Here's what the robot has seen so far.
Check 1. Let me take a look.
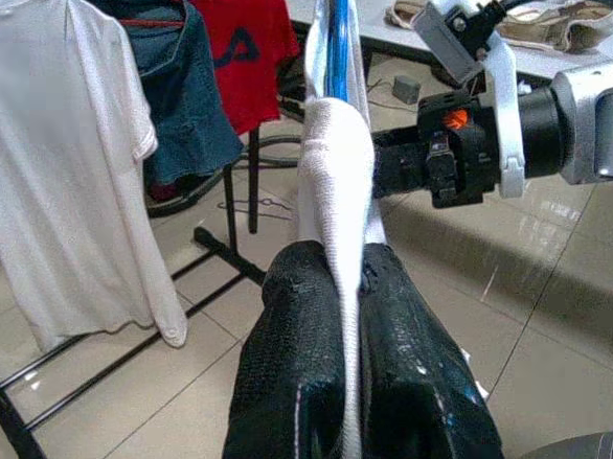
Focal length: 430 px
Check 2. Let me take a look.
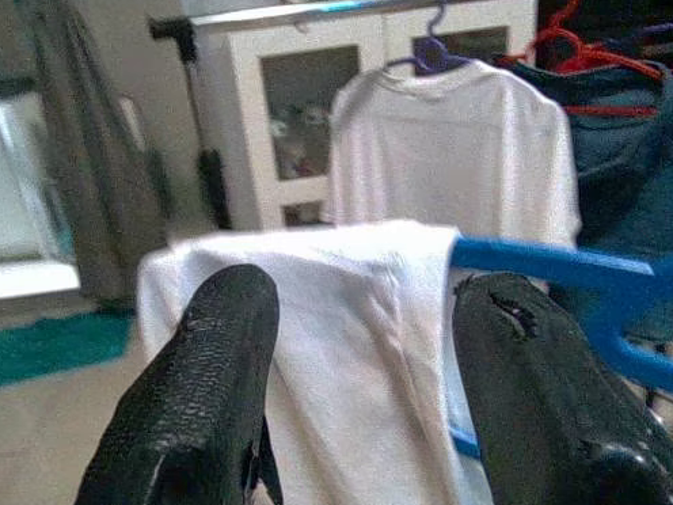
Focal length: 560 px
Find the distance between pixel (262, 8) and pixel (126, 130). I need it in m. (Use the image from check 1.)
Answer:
0.396 meters
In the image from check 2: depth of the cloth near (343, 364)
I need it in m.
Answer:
0.192 meters
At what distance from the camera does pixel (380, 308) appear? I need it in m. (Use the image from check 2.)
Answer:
0.188 meters
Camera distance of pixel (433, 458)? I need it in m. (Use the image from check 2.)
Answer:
0.186 meters
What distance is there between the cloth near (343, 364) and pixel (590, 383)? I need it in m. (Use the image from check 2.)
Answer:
0.131 meters
